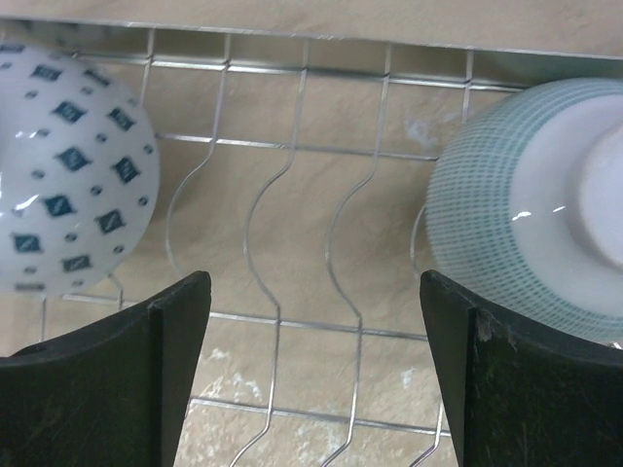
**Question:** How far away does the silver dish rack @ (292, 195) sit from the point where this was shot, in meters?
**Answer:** 0.227 m.

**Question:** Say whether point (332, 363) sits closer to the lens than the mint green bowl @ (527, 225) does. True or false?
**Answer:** False.

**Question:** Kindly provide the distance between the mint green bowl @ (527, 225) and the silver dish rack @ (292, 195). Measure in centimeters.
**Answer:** 13.2 cm.

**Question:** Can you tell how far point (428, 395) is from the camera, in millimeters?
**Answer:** 217 mm.

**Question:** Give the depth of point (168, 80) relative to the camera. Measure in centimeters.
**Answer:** 23.4 cm.

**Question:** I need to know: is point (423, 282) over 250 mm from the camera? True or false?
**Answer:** False.

